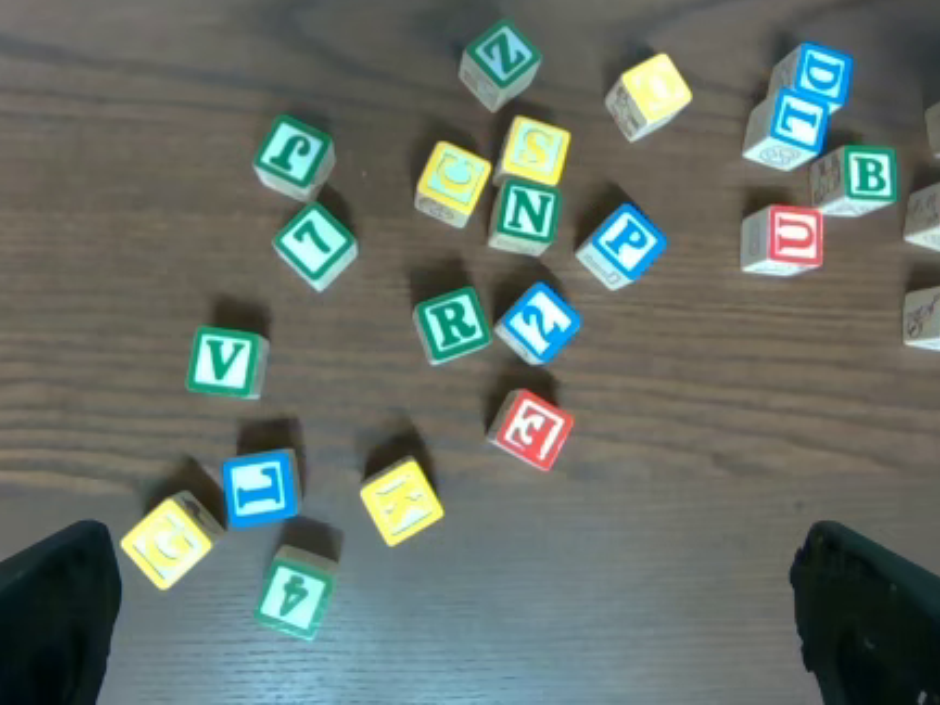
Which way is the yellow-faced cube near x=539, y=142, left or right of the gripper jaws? right
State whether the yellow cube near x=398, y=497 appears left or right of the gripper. left
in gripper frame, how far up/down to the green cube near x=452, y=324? 8.3 cm down
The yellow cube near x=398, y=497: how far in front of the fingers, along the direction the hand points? approx. 18.8 cm
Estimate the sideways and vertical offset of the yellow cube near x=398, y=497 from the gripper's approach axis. 2.4 cm left and 15.0 cm down
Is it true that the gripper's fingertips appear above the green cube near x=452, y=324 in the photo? no
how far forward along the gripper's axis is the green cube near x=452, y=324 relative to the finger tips approx. 23.5 cm
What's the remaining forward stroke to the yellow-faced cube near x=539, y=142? approx. 29.1 cm
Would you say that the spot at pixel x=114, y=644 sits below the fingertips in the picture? yes
